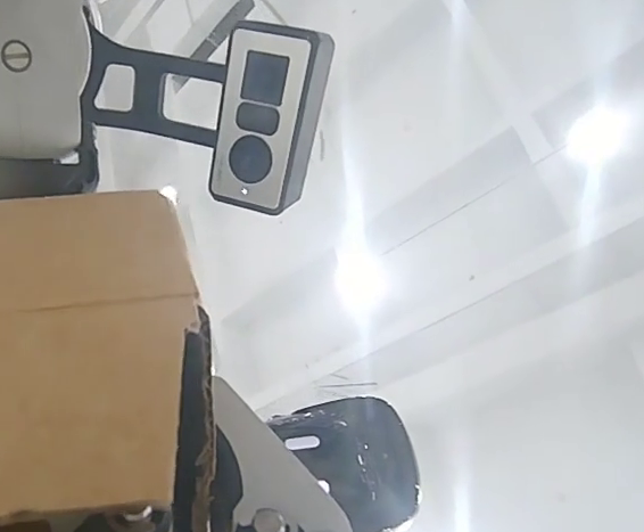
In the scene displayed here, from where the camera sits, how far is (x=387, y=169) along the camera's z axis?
5031mm

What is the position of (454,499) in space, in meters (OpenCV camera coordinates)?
(1.044, 1.778, 4.206)

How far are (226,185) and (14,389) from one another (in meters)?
0.17

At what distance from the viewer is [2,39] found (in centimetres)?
15.4

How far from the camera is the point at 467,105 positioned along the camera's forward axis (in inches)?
192.16

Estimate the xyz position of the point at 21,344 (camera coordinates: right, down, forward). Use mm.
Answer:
(-44, 11, 74)

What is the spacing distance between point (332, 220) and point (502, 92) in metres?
1.56

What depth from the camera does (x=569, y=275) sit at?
4.50 m

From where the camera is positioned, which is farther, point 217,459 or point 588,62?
point 588,62

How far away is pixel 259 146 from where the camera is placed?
22.4cm

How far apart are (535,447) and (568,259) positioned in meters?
1.40

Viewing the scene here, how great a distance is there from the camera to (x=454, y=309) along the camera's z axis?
15.449 ft

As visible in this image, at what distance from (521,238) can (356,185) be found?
138.7 centimetres

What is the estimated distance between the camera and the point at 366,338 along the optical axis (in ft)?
15.99

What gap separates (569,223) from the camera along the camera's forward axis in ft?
14.82

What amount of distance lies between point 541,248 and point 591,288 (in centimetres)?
45.6

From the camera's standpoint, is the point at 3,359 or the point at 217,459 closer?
the point at 3,359

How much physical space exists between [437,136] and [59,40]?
4.95 metres

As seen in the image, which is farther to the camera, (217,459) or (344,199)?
(344,199)

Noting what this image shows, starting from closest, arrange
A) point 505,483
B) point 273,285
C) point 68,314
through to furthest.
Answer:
point 68,314
point 505,483
point 273,285

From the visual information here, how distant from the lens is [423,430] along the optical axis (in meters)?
4.50

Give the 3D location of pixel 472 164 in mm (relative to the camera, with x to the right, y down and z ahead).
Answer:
(1149, -760, 4823)

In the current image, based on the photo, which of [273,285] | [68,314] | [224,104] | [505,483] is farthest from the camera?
[273,285]
